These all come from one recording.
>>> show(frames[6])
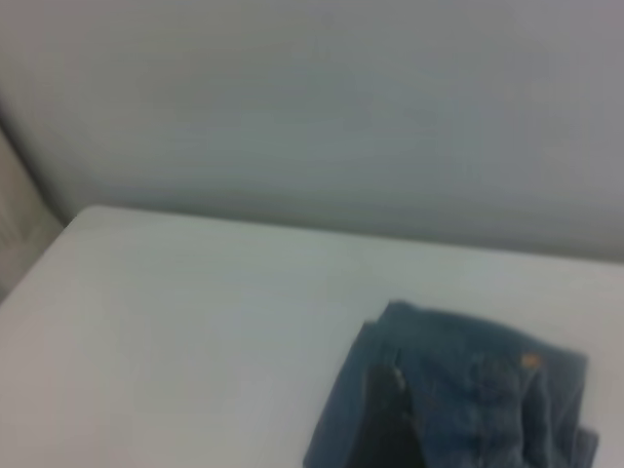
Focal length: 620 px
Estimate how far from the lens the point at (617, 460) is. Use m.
0.629
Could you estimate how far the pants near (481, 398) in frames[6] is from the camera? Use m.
0.663
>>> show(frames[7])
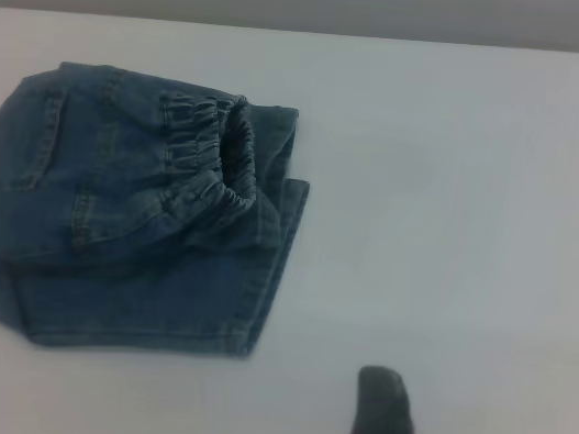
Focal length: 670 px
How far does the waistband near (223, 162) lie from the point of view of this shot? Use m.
0.572
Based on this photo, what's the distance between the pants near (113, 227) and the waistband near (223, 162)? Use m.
0.113
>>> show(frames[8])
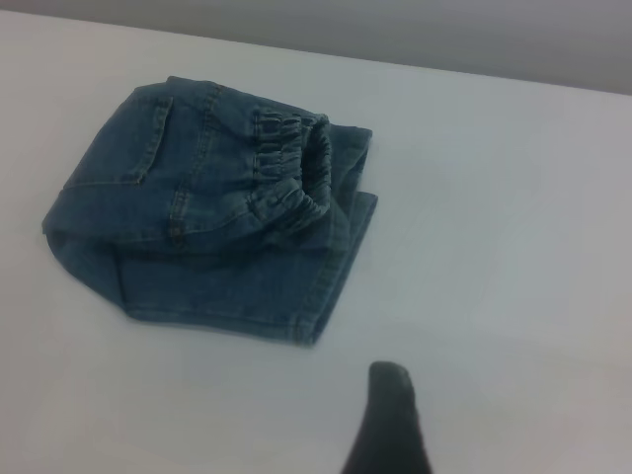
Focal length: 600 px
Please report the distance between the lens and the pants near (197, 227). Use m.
0.521
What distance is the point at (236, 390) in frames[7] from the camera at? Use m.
0.471
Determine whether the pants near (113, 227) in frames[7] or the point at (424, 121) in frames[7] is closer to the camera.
pants near (113, 227) in frames[7]
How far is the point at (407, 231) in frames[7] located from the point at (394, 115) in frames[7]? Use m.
0.152
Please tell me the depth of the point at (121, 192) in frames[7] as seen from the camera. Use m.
0.534
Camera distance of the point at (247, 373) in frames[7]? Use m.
0.481
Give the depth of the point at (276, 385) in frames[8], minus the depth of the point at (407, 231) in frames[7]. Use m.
-0.099
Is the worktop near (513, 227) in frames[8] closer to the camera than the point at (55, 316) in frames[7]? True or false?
False
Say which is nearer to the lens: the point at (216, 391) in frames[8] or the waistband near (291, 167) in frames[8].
point at (216, 391) in frames[8]
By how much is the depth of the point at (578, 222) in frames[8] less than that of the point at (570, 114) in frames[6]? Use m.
0.176
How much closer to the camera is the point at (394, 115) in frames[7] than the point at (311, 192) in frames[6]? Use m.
0.331
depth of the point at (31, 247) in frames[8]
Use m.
0.561
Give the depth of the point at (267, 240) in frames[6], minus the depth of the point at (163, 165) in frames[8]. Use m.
0.418
